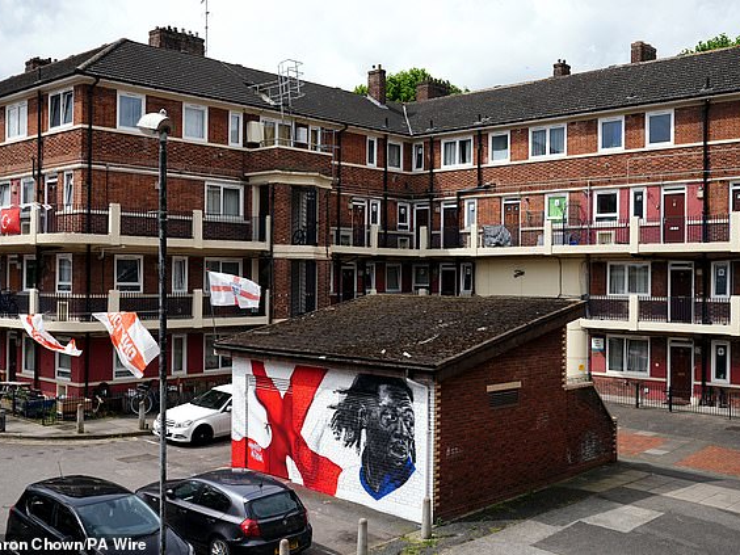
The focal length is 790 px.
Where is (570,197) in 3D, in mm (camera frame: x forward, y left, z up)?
(32977, -8322, 3329)

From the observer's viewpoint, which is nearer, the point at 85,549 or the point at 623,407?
the point at 85,549

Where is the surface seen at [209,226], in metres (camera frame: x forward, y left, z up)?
(29.20, 5.90, 1.88)

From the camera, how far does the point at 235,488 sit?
43.6ft

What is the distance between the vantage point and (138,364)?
2220cm

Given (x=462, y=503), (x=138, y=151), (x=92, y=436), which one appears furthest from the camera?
(x=138, y=151)

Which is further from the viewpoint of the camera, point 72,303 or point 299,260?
point 299,260

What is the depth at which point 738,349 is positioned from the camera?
28.2 metres

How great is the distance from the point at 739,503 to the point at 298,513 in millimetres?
9623

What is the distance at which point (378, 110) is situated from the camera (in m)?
39.7

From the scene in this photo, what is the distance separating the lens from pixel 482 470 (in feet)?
52.0

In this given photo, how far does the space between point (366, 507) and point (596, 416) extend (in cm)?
656

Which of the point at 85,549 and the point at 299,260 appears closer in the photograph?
the point at 85,549

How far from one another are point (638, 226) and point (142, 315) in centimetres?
1802

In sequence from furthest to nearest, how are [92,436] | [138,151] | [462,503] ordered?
[138,151]
[92,436]
[462,503]

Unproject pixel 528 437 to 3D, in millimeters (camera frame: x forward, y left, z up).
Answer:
(16994, -3387, -3429)

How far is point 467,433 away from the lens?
1549 cm

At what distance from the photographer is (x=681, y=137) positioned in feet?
98.3

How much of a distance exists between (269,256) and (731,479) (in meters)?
18.1

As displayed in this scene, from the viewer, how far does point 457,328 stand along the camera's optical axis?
55.7 feet

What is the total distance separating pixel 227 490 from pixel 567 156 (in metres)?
24.0

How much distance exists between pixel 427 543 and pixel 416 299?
323 inches

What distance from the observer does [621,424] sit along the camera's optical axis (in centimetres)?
2576
